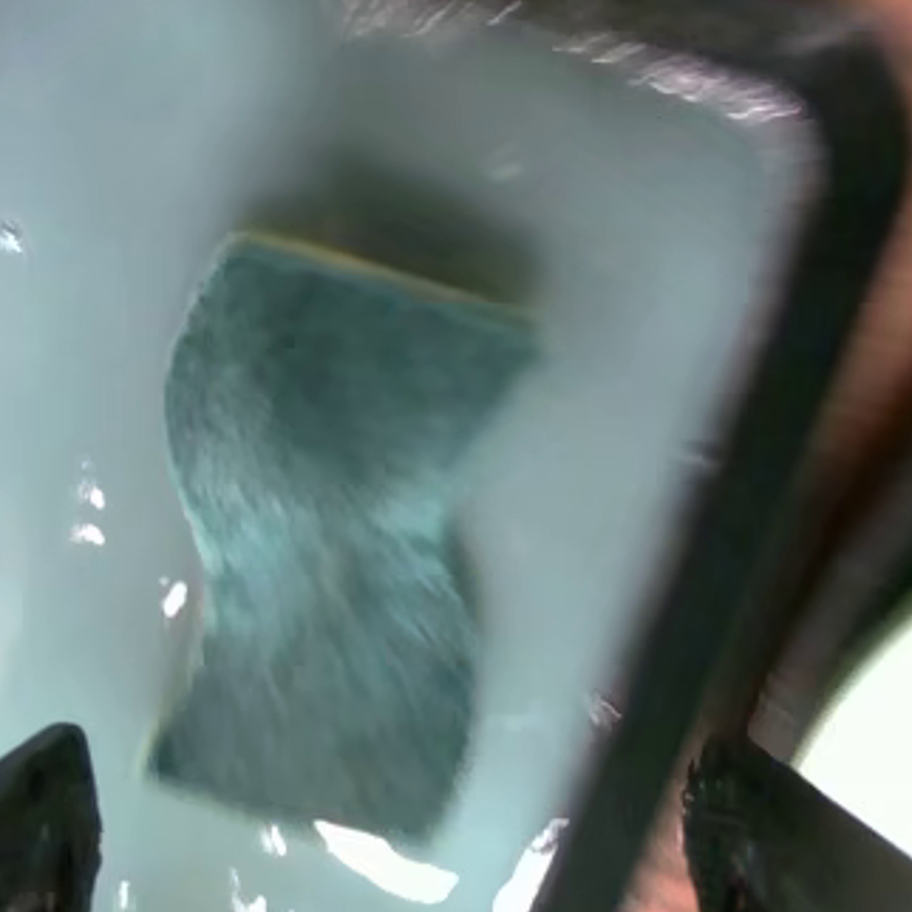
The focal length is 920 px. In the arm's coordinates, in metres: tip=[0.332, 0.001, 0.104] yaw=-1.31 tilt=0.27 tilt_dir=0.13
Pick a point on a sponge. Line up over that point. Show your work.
Sponge: pixel (329, 562)
Spot straight below the gripper: (371, 539)
Offset right in the picture ≈ -0.008 m
Offset up in the picture ≈ -0.005 m
Picture right, in the arm's axes = (cos(yaw), sin(yaw)) = (cos(-1.31), sin(-1.31)) = (0.258, -0.966)
Picture up, in the arm's axes = (-sin(yaw), cos(yaw)) = (0.966, 0.258)
Move = offset right × picture right + offset up × picture up = -0.008 × (0.258, -0.966) + (-0.005) × (0.966, 0.258) = (-0.007, 0.006) m
Target = tip + move = (0.332, 0.001) + (-0.007, 0.006) = (0.325, 0.007) m
Distance to move = √((-0.007)² + 0.006²) = 0.009 m
Already lined up (within 0.02 m)? 0.009 < 0.02, so yes
